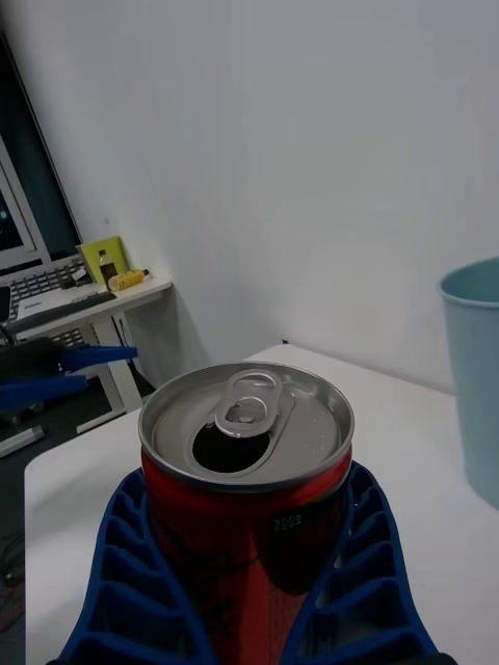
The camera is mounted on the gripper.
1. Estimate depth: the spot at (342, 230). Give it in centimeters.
It's about 69.8 cm away.
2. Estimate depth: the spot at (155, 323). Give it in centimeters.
It's about 215.1 cm away.
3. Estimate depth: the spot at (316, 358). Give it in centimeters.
It's about 85.1 cm away.
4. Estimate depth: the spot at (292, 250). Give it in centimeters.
It's about 85.0 cm away.
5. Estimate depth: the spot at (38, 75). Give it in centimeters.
It's about 230.1 cm away.
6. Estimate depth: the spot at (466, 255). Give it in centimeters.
It's about 52.0 cm away.
